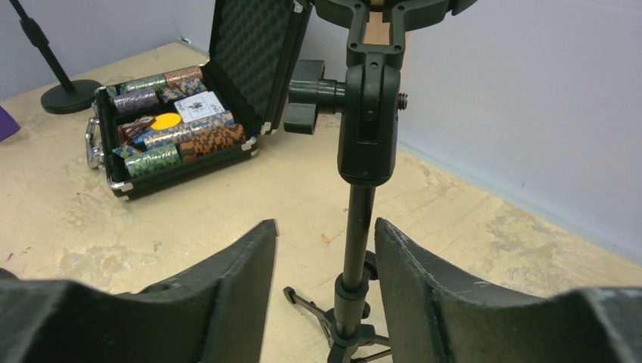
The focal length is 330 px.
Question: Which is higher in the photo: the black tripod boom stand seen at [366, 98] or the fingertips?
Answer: In the photo, the black tripod boom stand seen at [366, 98] appears higher than the fingertips.

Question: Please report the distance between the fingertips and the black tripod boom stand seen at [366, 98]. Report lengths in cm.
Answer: 7.3 cm away.

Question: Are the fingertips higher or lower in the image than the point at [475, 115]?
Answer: The fingertips are lower in the image.

